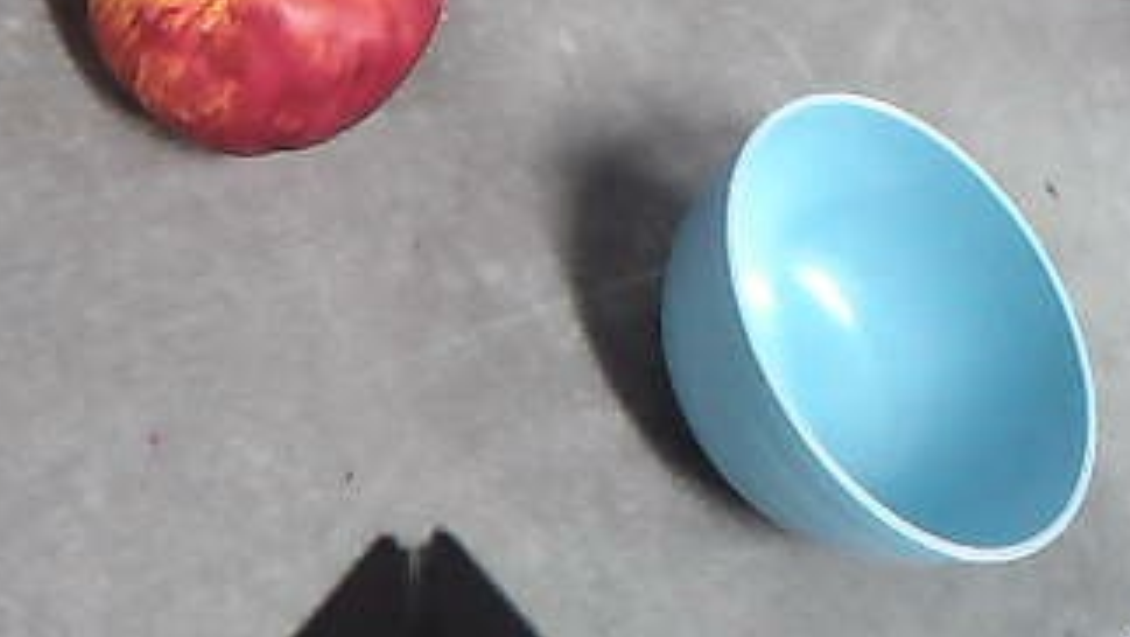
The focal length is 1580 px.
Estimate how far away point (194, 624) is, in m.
0.320
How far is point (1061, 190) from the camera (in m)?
0.557
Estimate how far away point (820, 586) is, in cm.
41.7
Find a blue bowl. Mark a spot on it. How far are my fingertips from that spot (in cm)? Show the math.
Where the fingertips would meet: at (431, 576), depth ≈ 12.3 cm
Blue bowl: at (876, 365), depth ≈ 45.2 cm
Forward = object depth - fingertip depth = 45.2 - 12.3 = 32.9 cm
Right of the fingertips ≈ 12.9 cm
Down from the fingertips ≈ 1.9 cm
Straight-line distance = sqrt(forward^2 + right^2 + down^2) = sqrt(32.9^2 + 12.9^2 + 1.9^2) = 35.4 cm
